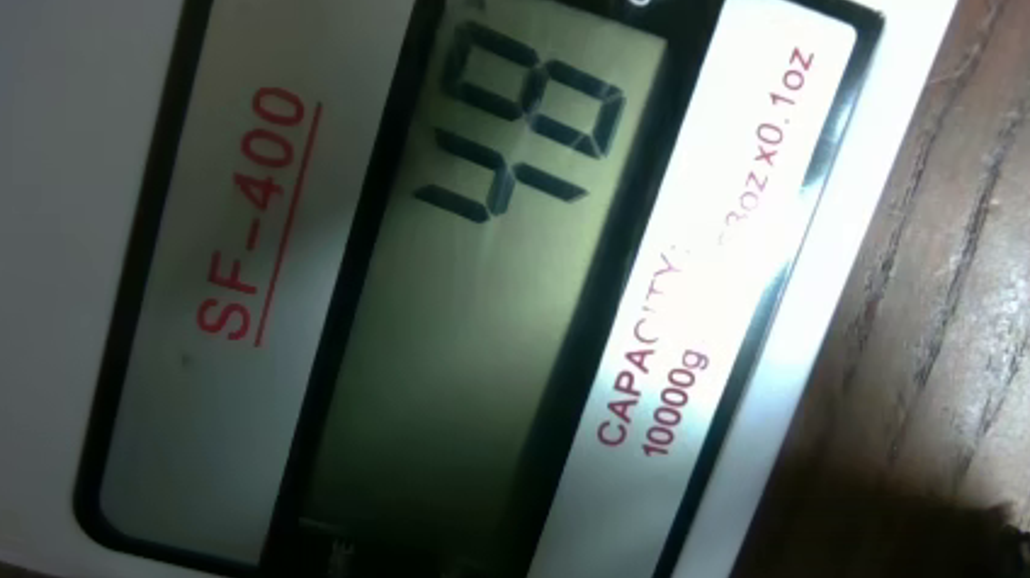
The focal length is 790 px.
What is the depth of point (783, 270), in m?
0.076
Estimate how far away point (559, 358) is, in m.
0.076
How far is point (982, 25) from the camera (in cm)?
8.4
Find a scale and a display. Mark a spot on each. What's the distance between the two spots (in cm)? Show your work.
Scale: pixel (363, 168), depth: about 7.0 cm
Display: pixel (542, 71), depth: about 7.0 cm
Gap in the image plane: about 1.8 cm
Depth gap = 7.0 - 7.0 = 0.0 cm
Straight-line distance = sqrt(gap in the image plane^2 + depth gap^2) = sqrt(1.8^2 + 0.0^2) = 1.8 cm
